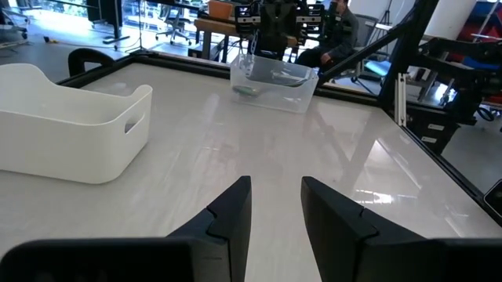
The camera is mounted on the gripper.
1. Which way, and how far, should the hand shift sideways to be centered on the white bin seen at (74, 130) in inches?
Left 7.4 in.
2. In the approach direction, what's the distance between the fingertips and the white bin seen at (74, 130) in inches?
5.5 in.
